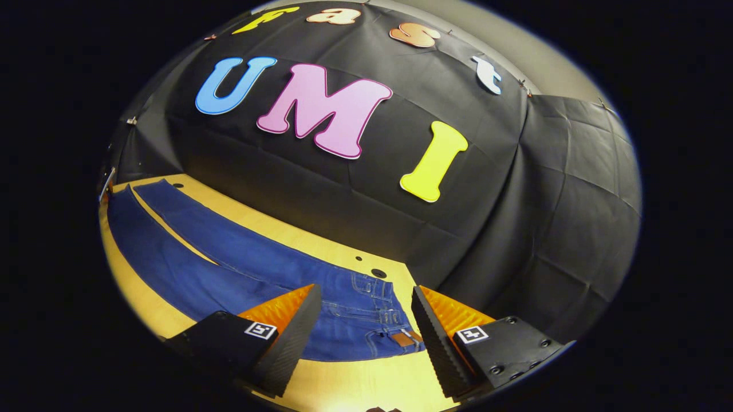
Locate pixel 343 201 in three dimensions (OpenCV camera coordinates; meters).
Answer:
(-0.073, -0.033, 0.564)

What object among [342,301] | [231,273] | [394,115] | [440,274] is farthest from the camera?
[440,274]

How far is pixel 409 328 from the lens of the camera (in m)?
0.307

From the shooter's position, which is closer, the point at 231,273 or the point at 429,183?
the point at 231,273

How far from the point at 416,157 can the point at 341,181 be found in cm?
24.7

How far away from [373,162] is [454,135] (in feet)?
0.994

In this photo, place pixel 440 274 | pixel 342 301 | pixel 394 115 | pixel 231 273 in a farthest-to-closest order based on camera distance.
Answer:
pixel 440 274 > pixel 394 115 > pixel 342 301 > pixel 231 273

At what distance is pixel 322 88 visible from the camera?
16.54 inches

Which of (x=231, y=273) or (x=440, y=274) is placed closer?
(x=231, y=273)

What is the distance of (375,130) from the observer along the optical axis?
0.489 meters

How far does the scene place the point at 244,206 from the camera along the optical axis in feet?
1.808

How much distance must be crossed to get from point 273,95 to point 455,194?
0.730 meters

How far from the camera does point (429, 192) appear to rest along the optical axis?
57.6cm

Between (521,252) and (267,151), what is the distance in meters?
1.151

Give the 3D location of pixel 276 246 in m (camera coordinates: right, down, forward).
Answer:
(-0.243, 0.111, 0.441)

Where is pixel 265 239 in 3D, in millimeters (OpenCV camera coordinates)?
(-281, 91, 446)

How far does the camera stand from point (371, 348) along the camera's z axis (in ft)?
0.731

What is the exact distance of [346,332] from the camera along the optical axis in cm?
25.2

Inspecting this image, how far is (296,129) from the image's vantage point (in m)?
0.455

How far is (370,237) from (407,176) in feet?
0.882

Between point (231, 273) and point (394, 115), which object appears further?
point (394, 115)

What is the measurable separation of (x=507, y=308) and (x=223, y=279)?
107.1cm

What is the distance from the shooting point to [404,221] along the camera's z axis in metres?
0.622
